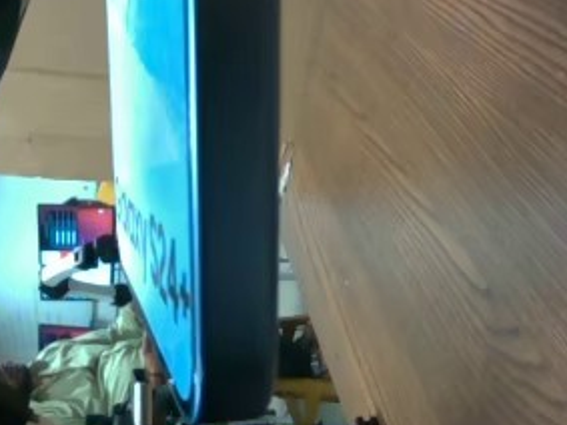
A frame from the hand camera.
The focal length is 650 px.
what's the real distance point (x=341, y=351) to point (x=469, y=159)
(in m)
0.288 m
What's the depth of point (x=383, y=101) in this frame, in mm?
645 mm
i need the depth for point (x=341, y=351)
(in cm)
71.0 cm
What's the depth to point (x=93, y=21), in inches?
31.2 in
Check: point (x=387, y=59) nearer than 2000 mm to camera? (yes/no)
yes
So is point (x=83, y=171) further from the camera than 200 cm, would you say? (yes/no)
no
